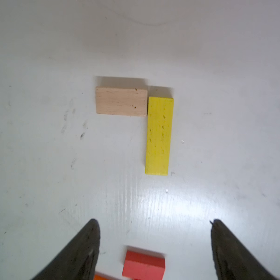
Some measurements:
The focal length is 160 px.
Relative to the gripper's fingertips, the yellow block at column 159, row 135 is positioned 4mm to the right, 8mm up and 105mm forward.
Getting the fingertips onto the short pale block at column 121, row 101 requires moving 39mm to the left, 44mm up and 114mm forward.
